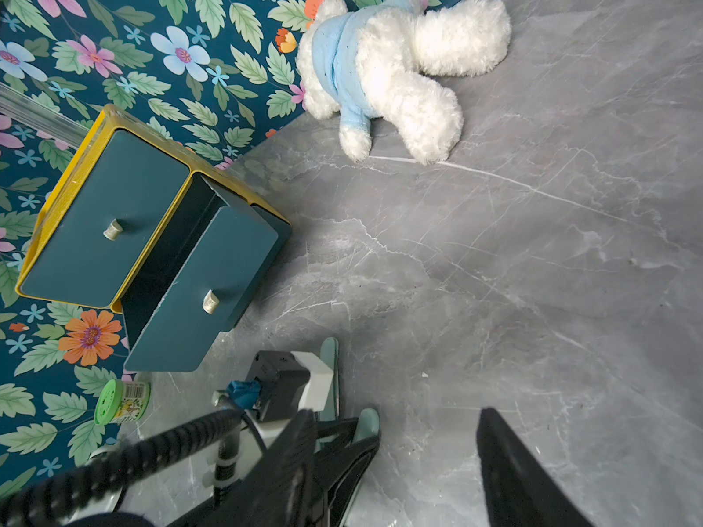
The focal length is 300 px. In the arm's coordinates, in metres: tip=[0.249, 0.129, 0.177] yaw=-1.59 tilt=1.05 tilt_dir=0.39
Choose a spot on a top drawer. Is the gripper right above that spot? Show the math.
Top drawer: at (82, 268)
Where the gripper would land: (517, 421)
Gap right in the image: about -0.365 m
Gap up in the image: about 0.127 m
Image right, in the arm's axes = (cos(yaw), sin(yaw)) = (cos(-1.59), sin(-1.59)) = (-0.019, -1.000)
Image up, in the arm's axes = (-sin(yaw), cos(yaw)) = (1.000, -0.019)
Move = gap right * image right + gap up * image up = -0.365 * (-0.019, -1.000) + 0.127 * (1.000, -0.019) = (0.134, 0.363) m
Target = tip + move = (0.249, 0.129) + (0.134, 0.363) = (0.383, 0.492) m
Length of the move = sqrt(0.134^2 + 0.363^2) = 0.387 m
Lined up (within 0.02 m)? 0.387 >= 0.02, so no
